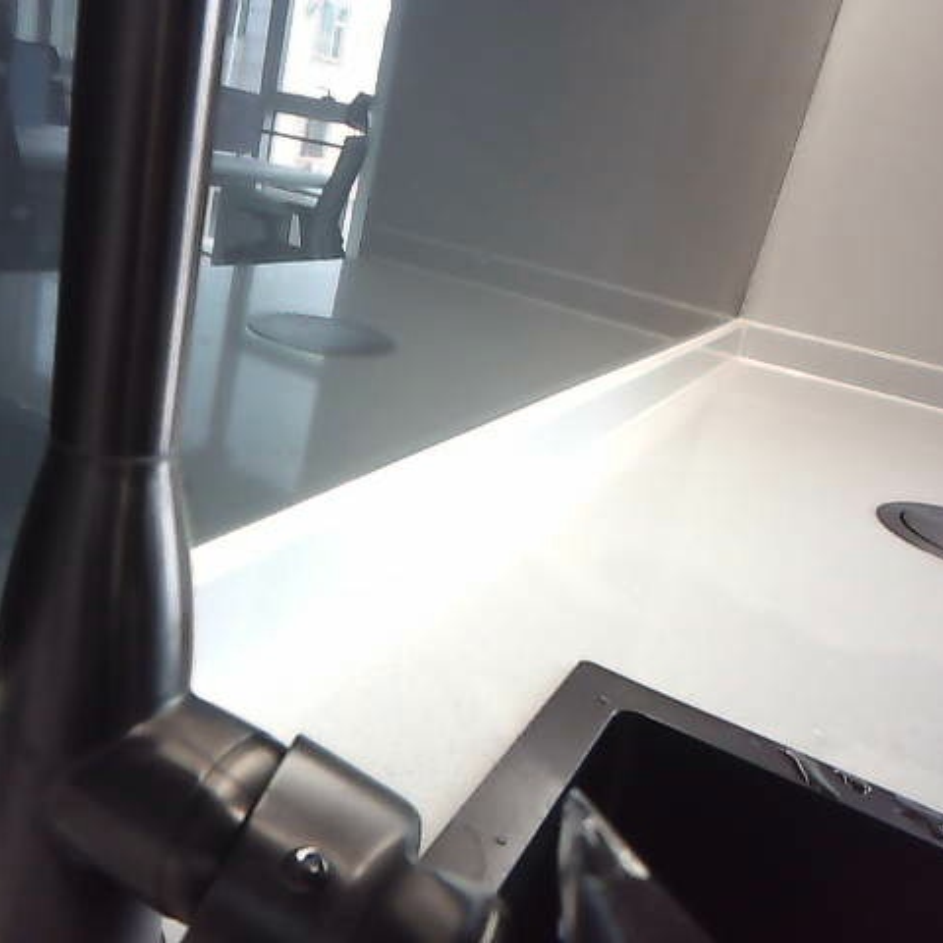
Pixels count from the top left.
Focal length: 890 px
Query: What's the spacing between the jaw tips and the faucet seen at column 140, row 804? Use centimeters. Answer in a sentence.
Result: The faucet seen at column 140, row 804 is located 8.3 centimeters from the end effector's fingertips.
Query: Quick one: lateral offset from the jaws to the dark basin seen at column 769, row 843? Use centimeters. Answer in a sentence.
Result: The lateral shift required before the jaws line up with the dark basin seen at column 769, row 843 is 16.7 centimeters to the right.
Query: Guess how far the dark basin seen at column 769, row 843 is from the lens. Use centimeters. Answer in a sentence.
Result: The dark basin seen at column 769, row 843 sits 34.7 centimeters from the camera.
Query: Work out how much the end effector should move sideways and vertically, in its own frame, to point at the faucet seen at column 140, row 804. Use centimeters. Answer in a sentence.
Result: Move the gripper 3.2 centimeters to the left and 5.7 centimeters down.
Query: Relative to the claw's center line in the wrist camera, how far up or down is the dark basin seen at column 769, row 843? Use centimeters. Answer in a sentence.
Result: Viewed through the wrist-mounted camera, the dark basin seen at column 769, row 843 is displaced vertically from the gripper's boresight by 21.4 centimeters down.
